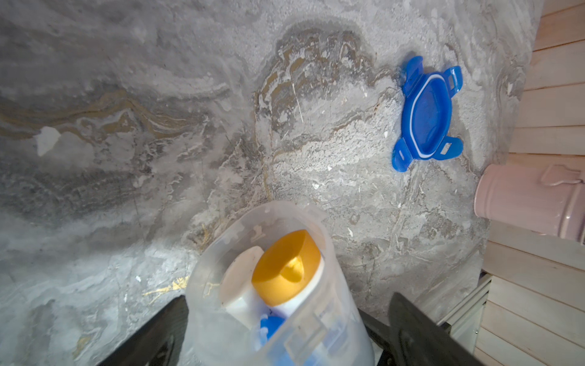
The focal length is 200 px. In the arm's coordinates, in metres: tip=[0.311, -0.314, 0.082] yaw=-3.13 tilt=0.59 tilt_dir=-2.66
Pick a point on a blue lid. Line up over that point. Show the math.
Blue lid: at (429, 90)
Going straight down, the gripper lands at: (242, 244)
Gap right in the picture ≈ 0.209 m
Gap up in the picture ≈ 0.118 m
Picture right, in the arm's axes = (cos(yaw), sin(yaw)) = (cos(-3.13), sin(-3.13)) = (-1.000, -0.012)
Picture up, in the arm's axes = (-sin(yaw), cos(yaw)) = (0.012, -1.000)
Move = gap right × picture right + gap up × picture up = 0.209 × (-1.000, -0.012) + 0.118 × (0.012, -1.000) = (-0.208, -0.121) m
Target = tip + move = (0.311, -0.314) + (-0.208, -0.121) = (0.103, -0.435) m
Length of the move = √((-0.208)² + (-0.121)²) = 0.241 m
Lined up to begin with (within 0.02 m)? 0.241 ≥ 0.02, so no
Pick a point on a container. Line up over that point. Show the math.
Container: at (521, 202)
Going straight down, the gripper lands at: (242, 244)
Gap right in the picture ≈ 0.395 m
Gap up in the picture ≈ -0.014 m, after correcting for the viewing angle (in raw pixels, the point is above the landing spot)
Picture right, in the arm's axes = (cos(yaw), sin(yaw)) = (cos(-3.13), sin(-3.13)) = (-1.000, -0.012)
Picture up, in the arm's axes = (-sin(yaw), cos(yaw)) = (0.012, -1.000)
Move = gap right × picture right + gap up × picture up = 0.395 × (-1.000, -0.012) + (-0.014) × (0.012, -1.000) = (-0.395, 0.009) m
Target = tip + move = (0.311, -0.314) + (-0.395, 0.009) = (-0.084, -0.305) m
Length of the move = √((-0.395)² + 0.009²) = 0.395 m
Lined up to begin with (within 0.02 m)? 0.395 ≥ 0.02, so no
